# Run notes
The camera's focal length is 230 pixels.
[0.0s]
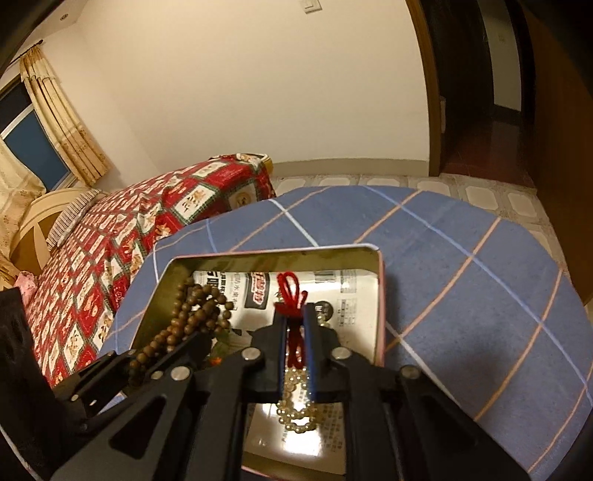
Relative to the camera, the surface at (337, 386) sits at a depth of 6.7 centimetres.
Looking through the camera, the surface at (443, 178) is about 104.1 centimetres away.
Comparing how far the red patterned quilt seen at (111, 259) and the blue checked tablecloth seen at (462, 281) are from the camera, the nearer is the blue checked tablecloth.
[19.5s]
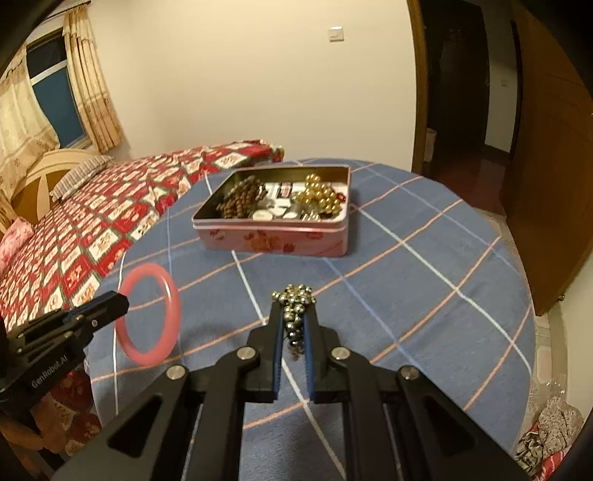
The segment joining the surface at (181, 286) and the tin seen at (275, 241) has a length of 13.0 centimetres.
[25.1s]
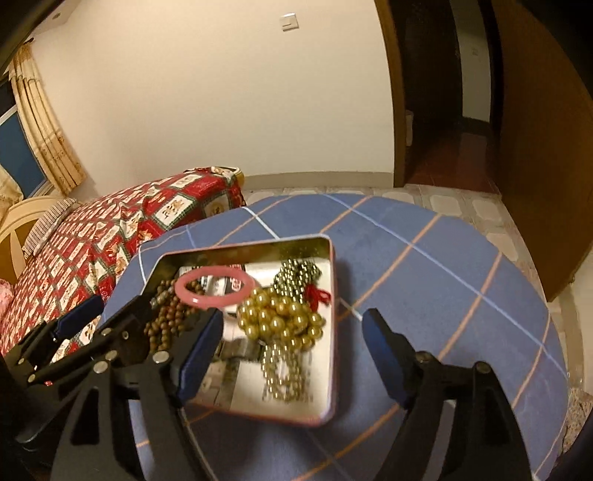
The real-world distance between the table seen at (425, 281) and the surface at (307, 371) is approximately 13.3 centimetres.
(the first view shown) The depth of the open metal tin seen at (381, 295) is 11.9 centimetres.
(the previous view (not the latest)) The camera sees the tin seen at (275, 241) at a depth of 26.0 centimetres.
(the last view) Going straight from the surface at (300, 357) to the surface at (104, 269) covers 40.8 centimetres.
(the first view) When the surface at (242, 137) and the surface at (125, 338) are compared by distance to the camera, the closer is the surface at (125, 338).
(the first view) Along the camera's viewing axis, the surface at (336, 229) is 21.9 centimetres out.
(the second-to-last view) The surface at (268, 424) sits 13.7 centimetres from the camera.
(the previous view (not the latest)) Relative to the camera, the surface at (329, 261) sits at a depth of 25.1 centimetres.
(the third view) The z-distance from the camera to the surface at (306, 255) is 22.3 centimetres.
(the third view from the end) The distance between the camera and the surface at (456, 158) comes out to 110.7 centimetres.
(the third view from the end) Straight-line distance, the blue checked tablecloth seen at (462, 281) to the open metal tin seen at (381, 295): 8.6 centimetres.
